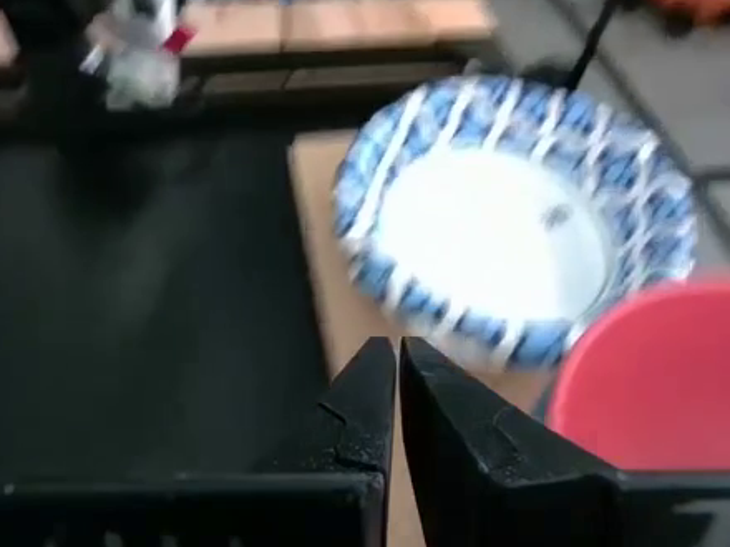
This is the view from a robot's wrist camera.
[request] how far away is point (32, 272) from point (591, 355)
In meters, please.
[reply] They're about 0.33 m apart.
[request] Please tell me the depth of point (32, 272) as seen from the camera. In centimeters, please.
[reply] 34 cm, roughly.
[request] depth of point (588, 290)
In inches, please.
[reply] 11 in from the camera.
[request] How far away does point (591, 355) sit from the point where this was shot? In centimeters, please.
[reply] The camera is 17 cm from point (591, 355).
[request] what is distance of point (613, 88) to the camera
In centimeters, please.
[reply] It's roughly 196 cm from the lens.
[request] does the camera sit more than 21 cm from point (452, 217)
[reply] Yes.
